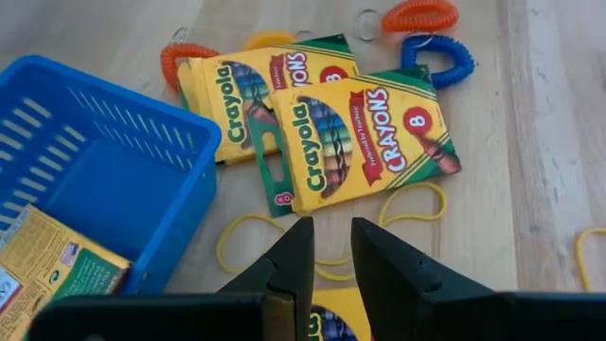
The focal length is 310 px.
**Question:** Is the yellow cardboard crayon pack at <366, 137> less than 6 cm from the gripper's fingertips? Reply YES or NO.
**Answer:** NO

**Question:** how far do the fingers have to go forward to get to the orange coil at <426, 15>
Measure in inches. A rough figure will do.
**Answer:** Roughly 6 in ahead of the tips.

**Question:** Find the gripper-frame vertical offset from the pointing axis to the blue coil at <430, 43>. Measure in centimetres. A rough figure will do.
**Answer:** It's 7 cm up.

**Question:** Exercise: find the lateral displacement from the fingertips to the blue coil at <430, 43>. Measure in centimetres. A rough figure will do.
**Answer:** That's 8 cm to the right.

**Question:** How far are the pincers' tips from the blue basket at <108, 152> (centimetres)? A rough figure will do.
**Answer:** 16 cm away.

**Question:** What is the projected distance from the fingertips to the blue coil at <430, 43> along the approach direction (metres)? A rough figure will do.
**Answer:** Approx. 0.14 m.

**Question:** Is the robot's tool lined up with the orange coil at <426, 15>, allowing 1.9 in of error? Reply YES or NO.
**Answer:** NO

